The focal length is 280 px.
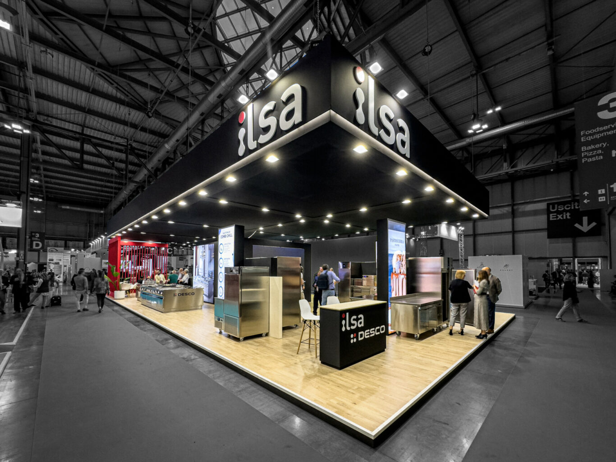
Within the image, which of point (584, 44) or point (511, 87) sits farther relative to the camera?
point (511, 87)

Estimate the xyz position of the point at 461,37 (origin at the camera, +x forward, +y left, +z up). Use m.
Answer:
(7.04, -3.82, 4.83)

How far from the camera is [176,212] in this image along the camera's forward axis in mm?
7066

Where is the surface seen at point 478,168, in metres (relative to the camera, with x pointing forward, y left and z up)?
(17.39, -10.51, 3.88)

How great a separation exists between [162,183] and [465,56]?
8664 millimetres

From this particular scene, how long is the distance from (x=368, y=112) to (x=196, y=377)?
404 cm

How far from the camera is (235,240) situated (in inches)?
304

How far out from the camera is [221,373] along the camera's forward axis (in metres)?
4.12

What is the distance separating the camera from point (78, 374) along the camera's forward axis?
3.98 meters

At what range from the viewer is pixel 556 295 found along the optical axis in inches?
603

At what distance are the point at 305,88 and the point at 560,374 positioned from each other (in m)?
5.24

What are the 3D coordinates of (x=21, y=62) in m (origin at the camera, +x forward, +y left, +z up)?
(7.29, 7.40, 4.34)

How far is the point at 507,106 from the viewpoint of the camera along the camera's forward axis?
1039cm

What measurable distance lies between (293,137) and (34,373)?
4.97m

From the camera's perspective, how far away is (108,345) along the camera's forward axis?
539cm

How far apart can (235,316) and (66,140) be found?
542 inches

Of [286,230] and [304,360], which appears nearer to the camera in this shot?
[304,360]

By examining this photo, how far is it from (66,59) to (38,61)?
101 cm

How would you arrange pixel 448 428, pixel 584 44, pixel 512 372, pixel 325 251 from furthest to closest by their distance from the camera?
pixel 325 251
pixel 584 44
pixel 512 372
pixel 448 428

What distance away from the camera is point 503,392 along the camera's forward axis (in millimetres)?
3486

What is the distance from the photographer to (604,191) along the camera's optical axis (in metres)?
5.31

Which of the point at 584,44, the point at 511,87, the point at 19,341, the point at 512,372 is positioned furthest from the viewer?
the point at 511,87

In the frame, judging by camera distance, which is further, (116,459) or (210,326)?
(210,326)
